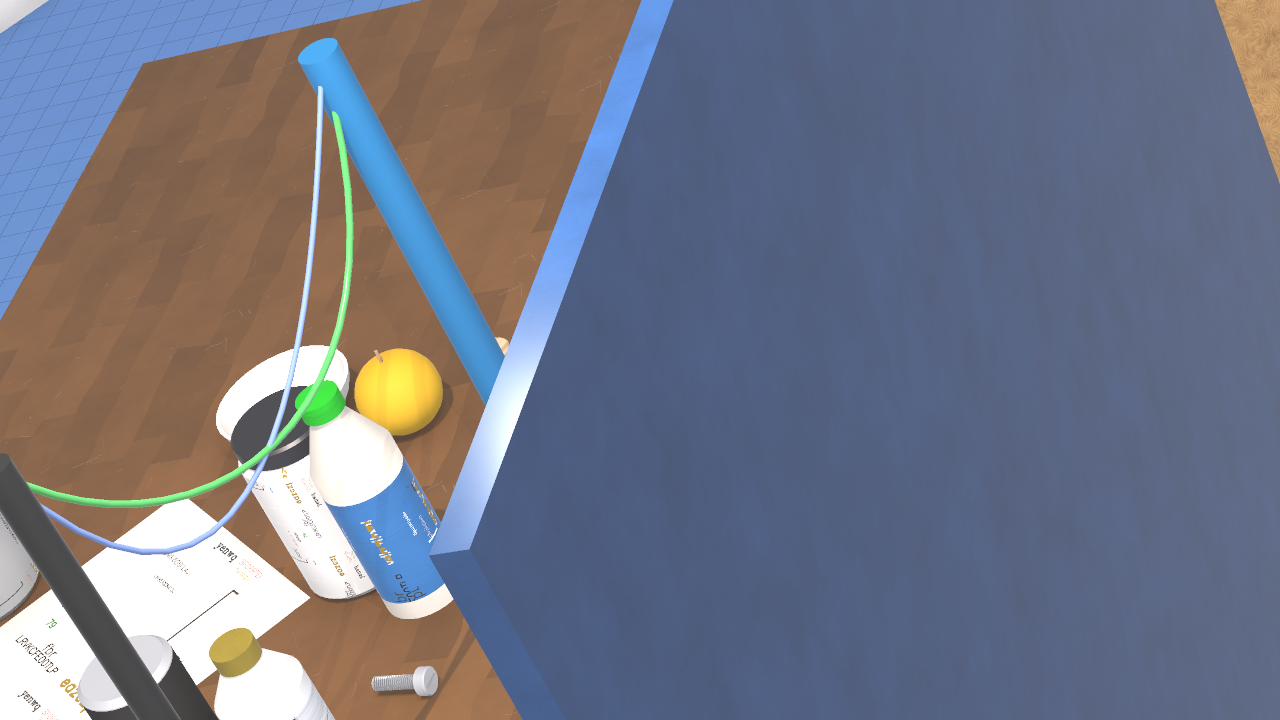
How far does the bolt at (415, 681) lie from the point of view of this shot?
Around 2.22 m
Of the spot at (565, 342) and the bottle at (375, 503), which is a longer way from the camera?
The bottle at (375, 503)
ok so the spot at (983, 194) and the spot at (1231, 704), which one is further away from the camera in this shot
The spot at (1231, 704)
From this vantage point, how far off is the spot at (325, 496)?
Around 2.25 m
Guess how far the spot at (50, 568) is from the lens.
Around 1.82 m
